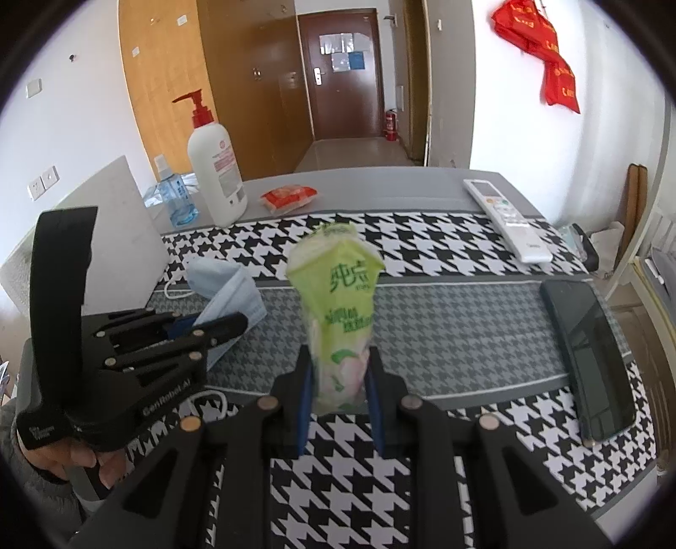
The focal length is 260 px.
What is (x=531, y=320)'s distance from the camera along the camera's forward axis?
0.588 ft

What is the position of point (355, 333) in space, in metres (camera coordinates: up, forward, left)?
(-0.017, 0.095, -0.006)

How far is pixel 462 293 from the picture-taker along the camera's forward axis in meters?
0.210

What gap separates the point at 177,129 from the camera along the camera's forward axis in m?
1.049

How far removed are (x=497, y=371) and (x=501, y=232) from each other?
0.600 ft

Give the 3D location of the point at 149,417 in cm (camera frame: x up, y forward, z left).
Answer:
(-5.9, 8.3, 8.6)

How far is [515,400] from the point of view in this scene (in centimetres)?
13.8

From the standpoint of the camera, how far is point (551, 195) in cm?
104.8

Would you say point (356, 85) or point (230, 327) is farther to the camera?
point (356, 85)

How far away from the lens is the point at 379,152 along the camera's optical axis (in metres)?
2.711

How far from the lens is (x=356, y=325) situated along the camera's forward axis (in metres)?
0.095

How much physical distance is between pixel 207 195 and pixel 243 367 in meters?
0.239

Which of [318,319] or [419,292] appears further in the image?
[419,292]

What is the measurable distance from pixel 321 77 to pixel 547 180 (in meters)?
3.091

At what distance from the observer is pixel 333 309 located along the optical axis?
96 millimetres

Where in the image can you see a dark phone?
[587, 354]

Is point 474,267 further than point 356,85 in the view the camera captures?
No

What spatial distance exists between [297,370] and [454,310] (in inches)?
5.97
